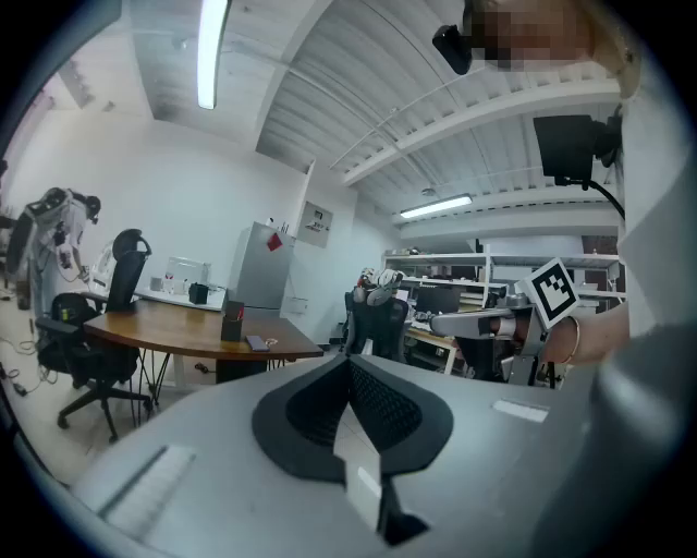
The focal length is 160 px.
(1) Does the surface at 392,234 appear deeper in the image than the surface at 289,213?
Solution: yes
(2) Report the depth value at the surface at 407,231. Give it in metres.
Solution: 3.88 metres
(3) Compare the surface at 479,288 with the surface at 278,313: which one is closer to the camera?
Solution: the surface at 278,313
(4) The surface at 293,198: more than 3.6 metres from the lens or not?
Solution: no
(5) Estimate how far from the lens the surface at 331,271 is. Give it in metres.
Solution: 2.60 metres
